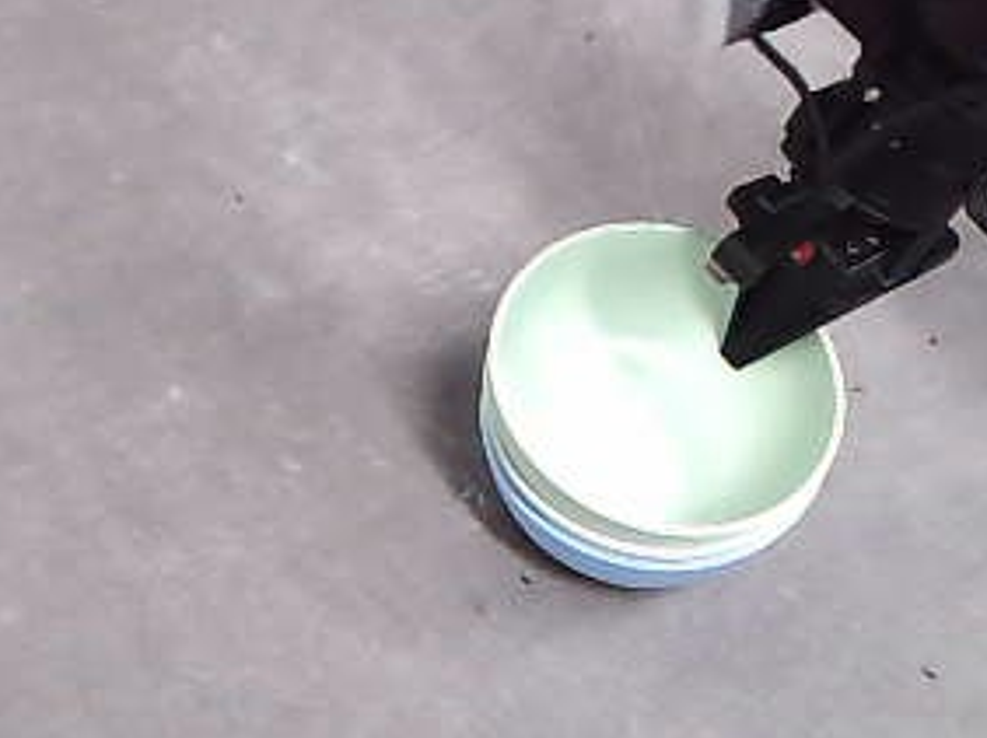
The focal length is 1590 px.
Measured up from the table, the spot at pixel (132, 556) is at 0mm.
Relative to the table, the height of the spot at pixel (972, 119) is 223mm.
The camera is 522mm above the table.
